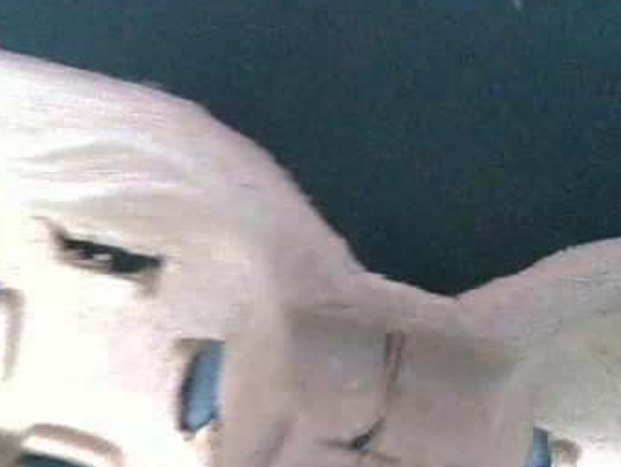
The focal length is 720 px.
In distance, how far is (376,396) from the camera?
0.091 metres

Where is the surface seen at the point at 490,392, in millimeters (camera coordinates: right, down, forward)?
(24, 21, 93)

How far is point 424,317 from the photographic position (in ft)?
0.303

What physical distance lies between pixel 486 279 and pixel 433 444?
45mm

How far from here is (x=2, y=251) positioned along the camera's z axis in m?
0.134

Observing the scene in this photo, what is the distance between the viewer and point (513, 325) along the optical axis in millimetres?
92

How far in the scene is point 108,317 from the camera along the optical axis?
0.447 feet

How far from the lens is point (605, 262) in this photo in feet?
0.295

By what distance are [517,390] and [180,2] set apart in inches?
3.47

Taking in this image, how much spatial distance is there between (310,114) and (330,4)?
19 mm

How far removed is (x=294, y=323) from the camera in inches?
3.69

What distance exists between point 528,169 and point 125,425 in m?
0.090

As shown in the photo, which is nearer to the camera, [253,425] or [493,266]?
[253,425]

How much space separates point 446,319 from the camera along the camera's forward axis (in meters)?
0.092

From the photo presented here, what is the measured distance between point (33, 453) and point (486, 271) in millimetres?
96

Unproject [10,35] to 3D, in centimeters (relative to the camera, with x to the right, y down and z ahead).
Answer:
(-5.6, -3.7, 13.7)

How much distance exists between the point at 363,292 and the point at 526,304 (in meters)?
0.021

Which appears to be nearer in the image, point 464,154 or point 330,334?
point 330,334

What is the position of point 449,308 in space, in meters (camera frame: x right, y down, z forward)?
(0.018, 0.010, 0.092)

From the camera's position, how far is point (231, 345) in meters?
0.124

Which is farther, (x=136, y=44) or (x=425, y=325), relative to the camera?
(x=136, y=44)
